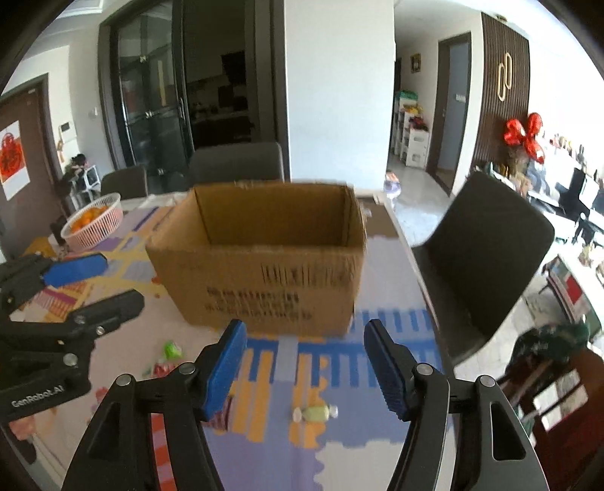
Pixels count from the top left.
measured depth of the surface at (190, 281) (cm):
23.2
the surface at (361, 435) depth (from camera) (cm):
19.5
d(the surface at (361, 384), the surface at (454, 136)) (cm):
347.1
